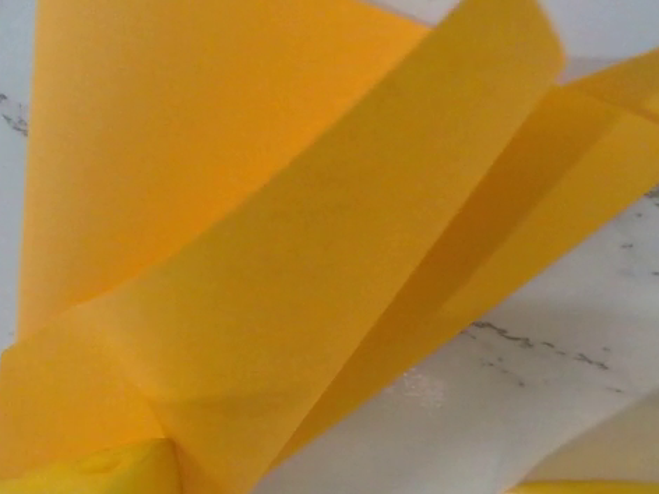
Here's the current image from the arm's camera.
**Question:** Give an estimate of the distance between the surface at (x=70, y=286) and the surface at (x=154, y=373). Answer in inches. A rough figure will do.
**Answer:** 1 in

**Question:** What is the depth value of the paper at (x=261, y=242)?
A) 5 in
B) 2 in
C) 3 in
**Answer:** C

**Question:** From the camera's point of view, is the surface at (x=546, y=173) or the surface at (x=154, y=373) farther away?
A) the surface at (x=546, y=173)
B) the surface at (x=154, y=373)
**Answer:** B

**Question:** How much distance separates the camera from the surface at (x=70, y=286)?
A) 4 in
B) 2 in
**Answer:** A

